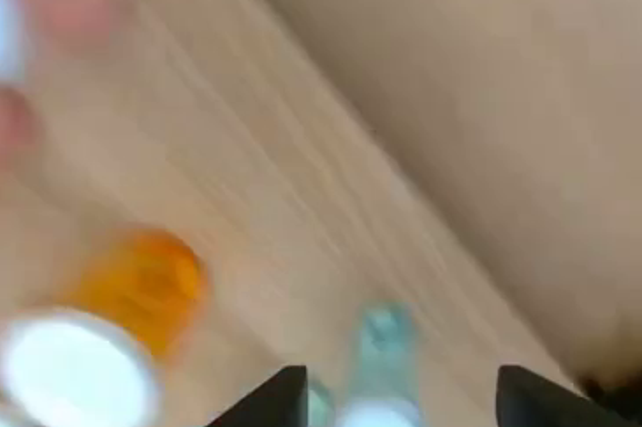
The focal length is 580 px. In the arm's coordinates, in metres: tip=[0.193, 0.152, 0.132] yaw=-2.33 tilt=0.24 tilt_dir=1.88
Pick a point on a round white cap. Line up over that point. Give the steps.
Round white cap: at (74, 373)
Where the gripper would land: (430, 139)
Offset right in the picture ≈ -0.099 m
Offset up in the picture ≈ -0.036 m
Picture right, in the arm's axes = (cos(yaw), sin(yaw)) = (cos(-2.33), sin(-2.33)) = (-0.688, -0.725)
Picture up, in the arm's axes = (-sin(yaw), cos(yaw)) = (0.725, -0.688)
Move = offset right × picture right + offset up × picture up = -0.099 × (-0.688, -0.725) + (-0.036) × (0.725, -0.688) = (0.042, 0.097) m
Target = tip + move = (0.193, 0.152) + (0.042, 0.097) = (0.235, 0.249) m
Length of the move = √(0.042² + 0.097²) = 0.106 m
Lined up already (within 0.02 m)? 0.106 ≥ 0.02, so no
